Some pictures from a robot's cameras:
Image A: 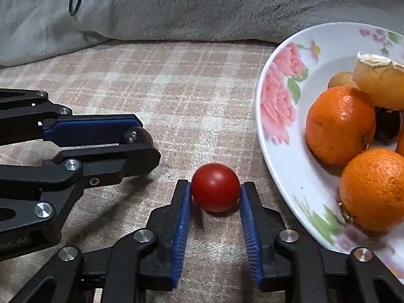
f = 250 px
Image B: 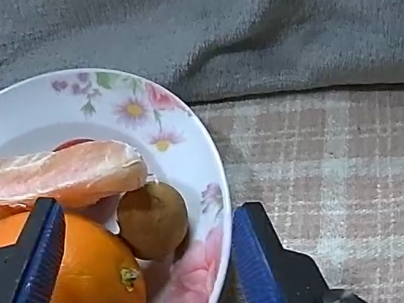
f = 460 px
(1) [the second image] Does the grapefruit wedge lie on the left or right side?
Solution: left
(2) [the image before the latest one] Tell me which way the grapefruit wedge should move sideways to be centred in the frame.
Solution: left
